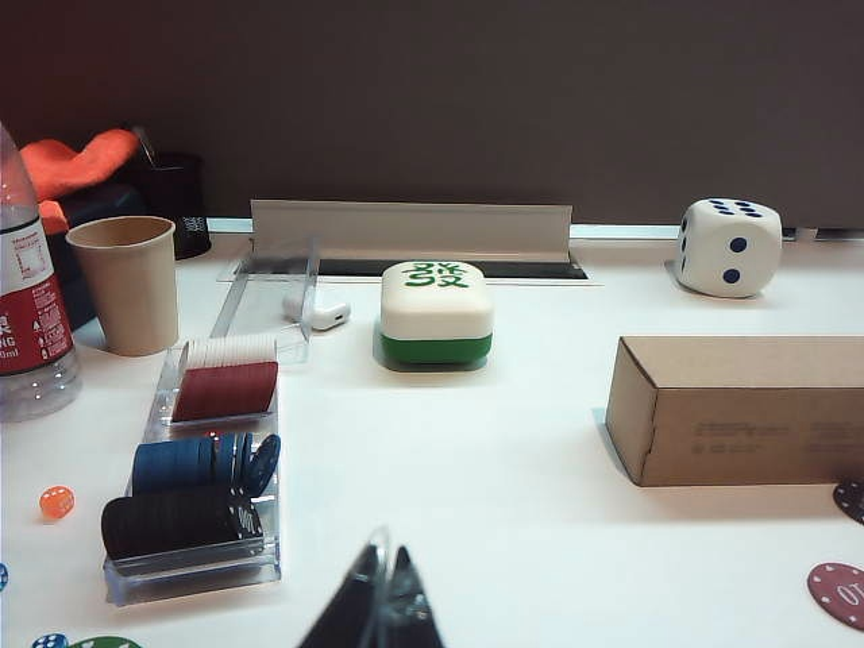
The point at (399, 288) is 5.9 cm above the table.
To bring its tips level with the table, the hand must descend 16.6 cm.
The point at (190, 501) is 3.8 cm above the table.
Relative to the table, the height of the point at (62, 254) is 7.5 cm.
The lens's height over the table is 24.3 cm.
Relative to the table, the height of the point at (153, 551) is 2.7 cm.
